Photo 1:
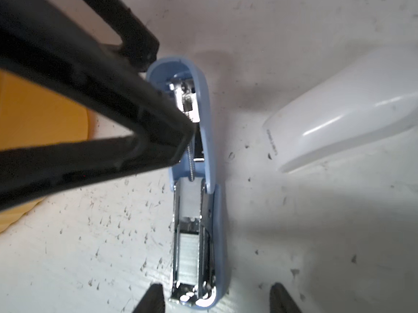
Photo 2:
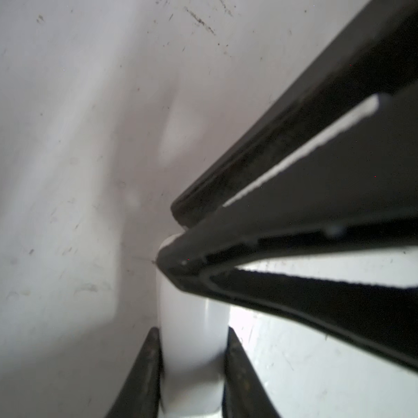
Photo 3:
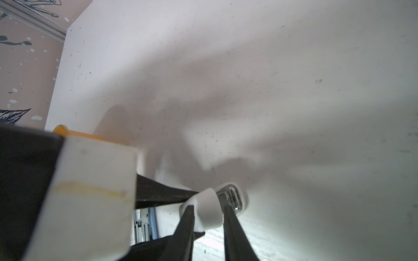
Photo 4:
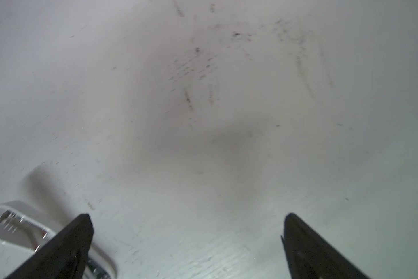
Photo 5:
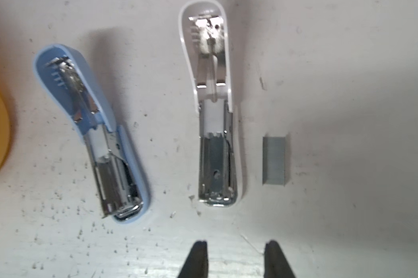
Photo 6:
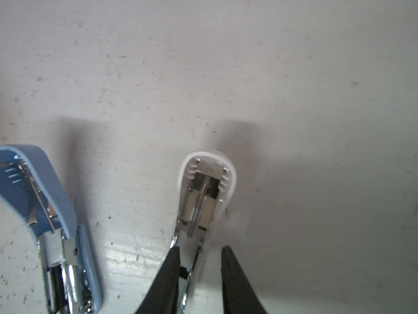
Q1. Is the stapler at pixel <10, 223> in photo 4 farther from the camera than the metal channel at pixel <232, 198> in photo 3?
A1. Yes.

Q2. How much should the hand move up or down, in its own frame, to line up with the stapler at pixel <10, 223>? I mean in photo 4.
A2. 5.8 centimeters down.

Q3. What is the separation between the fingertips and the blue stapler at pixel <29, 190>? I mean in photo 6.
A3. 10.9 centimeters.

